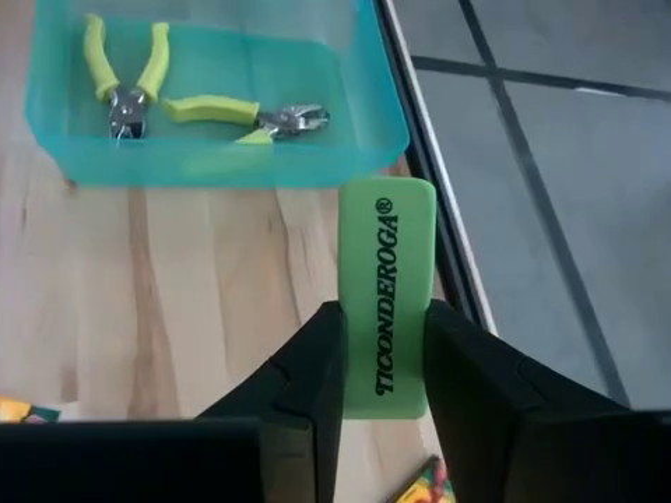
Estimate the real-world distance between the tray at pixel (70, 146) and the spot at (190, 211). [m] Format: JSON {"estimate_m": 0.091}
Estimate the true distance between the spot at (236, 315) and the green eraser block at pixel (386, 301). [m] Format: JSON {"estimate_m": 0.239}
What's the distance from my viewpoint to the green eraser block at pixel (386, 301)? [m] Format: JSON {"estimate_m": 0.100}
Estimate how far from the lens the spot at (520, 245) is. [m] Format: JSON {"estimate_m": 1.592}
From this vantage point, how far off is the spot at (102, 85)? [m] Format: JSON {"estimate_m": 0.339}
